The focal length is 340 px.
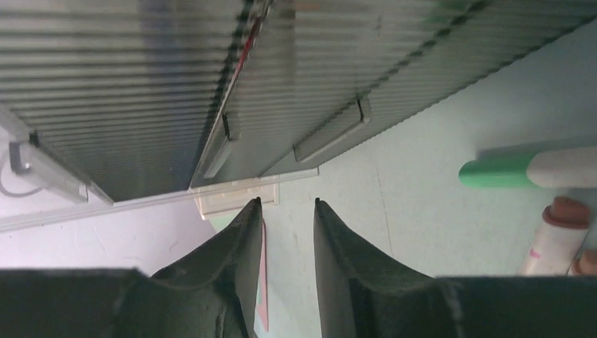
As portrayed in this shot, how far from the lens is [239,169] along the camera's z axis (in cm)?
22.0

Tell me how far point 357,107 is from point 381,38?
0.140 ft

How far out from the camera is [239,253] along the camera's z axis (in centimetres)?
8.7

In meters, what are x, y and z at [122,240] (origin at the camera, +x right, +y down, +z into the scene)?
(-0.433, 0.176, 0.819)

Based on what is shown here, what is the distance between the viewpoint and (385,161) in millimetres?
207

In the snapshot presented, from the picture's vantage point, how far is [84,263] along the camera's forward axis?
0.788 m

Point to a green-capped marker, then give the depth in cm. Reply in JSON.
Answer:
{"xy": [536, 171], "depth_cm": 11.7}

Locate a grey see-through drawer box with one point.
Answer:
[308, 57]

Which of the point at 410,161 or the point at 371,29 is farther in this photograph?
the point at 410,161

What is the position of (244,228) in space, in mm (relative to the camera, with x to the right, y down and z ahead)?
(-17, 19, 105)

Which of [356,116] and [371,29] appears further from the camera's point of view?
[356,116]

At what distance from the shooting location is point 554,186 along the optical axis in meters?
0.115

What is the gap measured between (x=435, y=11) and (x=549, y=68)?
0.207 ft

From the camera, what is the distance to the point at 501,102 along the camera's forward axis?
0.440 feet

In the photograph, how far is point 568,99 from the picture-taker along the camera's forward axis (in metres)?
0.113

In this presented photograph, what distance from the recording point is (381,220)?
0.219 m

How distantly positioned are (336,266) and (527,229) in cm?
9.6

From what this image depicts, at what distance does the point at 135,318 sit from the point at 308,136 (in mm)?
139

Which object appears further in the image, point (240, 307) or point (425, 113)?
point (425, 113)
